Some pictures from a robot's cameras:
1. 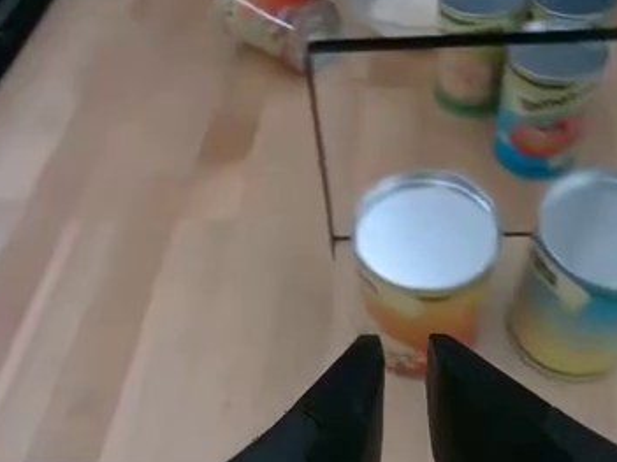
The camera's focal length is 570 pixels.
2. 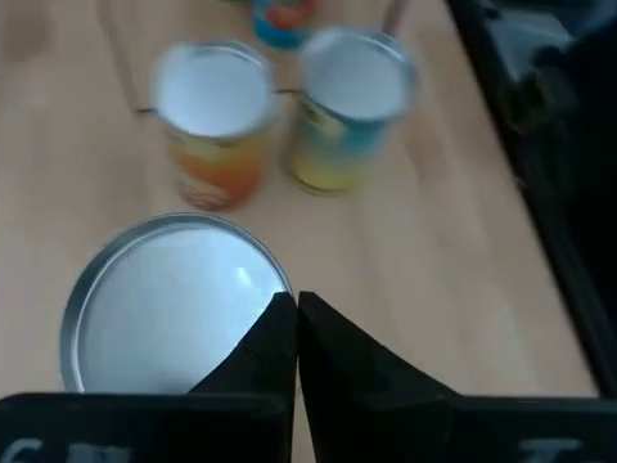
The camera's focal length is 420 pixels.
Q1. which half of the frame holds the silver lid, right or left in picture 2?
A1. Left

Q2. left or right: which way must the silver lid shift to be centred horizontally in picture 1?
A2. Left

